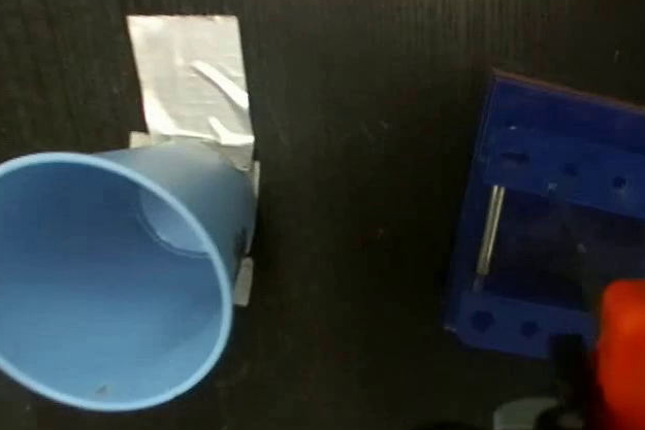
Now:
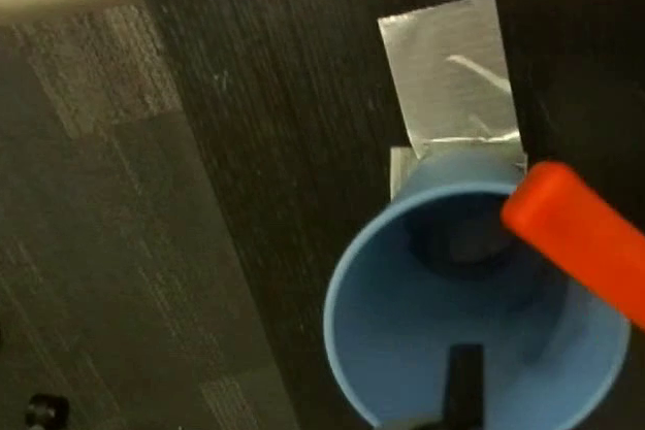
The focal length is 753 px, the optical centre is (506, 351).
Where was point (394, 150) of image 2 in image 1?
[134, 134]
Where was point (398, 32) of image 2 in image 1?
[145, 31]
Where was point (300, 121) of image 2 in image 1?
[47, 90]
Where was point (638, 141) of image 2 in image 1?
[362, 172]
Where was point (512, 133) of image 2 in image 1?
[245, 141]
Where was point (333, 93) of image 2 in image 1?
[81, 72]
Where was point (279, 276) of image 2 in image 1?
hidden
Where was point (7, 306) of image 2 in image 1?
out of view
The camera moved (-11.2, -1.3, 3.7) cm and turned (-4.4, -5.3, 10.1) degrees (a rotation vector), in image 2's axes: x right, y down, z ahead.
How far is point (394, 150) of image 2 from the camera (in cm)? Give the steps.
Same point in image 1: (134, 134)
Lens distortion: small
With the camera's turn undone = (134, 134) rotated by (4.4, 5.3, -10.1) degrees = (174, 143)
Shift in x = 174 − 394 = -220 px
Pixels from centre = 174 − 506 = -332 px
Depth = (focal length × move right − pixels from centre × move ahead) / shift = (753 × (-11.2) − (-332) × 3.7) / (-220) = (-8433.6 − (-1228.4)) / (-220) = -7205.2 / (-220) = 32.8 cm
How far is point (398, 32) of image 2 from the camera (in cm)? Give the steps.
Same point in image 1: (145, 31)
Lens distortion: small
With the camera's turn undone = (145, 31) rotated by (4.4, 5.3, -10.1) degrees = (163, 39)
Shift in x = 163 − 398 = -235 px
Pixels from centre = 163 − 506 = -343 px
Depth = (focal length × move right − pixels from centre × move ahead) / shift = (753 × (-11.2) − (-343) × 3.7) / (-235) = (-8433.6 − (-1269.1)) / (-235) = -7164.5 / (-235) = 30.5 cm
